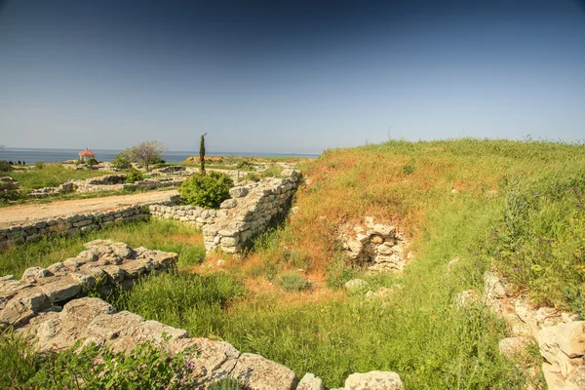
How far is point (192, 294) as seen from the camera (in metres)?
5.39

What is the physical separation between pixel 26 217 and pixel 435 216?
17.7 m

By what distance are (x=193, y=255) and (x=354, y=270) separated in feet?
16.7

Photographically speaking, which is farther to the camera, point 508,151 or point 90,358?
point 508,151

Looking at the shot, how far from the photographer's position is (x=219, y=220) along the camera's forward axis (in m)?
9.16

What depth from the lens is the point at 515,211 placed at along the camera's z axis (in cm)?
488

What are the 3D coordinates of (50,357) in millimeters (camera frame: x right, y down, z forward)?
(-2848, 1908, 3010)

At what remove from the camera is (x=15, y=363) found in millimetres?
2930

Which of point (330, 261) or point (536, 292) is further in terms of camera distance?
point (330, 261)

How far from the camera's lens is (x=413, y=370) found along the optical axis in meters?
3.17

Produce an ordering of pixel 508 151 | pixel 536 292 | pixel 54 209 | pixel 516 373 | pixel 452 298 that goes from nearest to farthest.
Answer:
pixel 516 373 → pixel 536 292 → pixel 452 298 → pixel 508 151 → pixel 54 209

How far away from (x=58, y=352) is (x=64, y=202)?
1740 cm

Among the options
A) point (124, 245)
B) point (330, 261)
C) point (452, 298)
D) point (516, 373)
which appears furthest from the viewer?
point (330, 261)

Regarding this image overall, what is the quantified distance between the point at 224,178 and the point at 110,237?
6569 millimetres

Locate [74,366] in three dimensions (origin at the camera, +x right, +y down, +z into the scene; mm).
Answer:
(-2090, 1641, 2455)

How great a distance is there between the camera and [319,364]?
352cm

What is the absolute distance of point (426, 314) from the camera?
13.0 feet

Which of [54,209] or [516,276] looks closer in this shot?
[516,276]

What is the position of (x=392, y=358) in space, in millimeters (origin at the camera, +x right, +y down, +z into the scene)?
(1279, 2091, 3277)

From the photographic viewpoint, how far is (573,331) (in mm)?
2500

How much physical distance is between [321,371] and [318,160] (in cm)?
1166

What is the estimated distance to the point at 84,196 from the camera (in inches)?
700

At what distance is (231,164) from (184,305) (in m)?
43.3
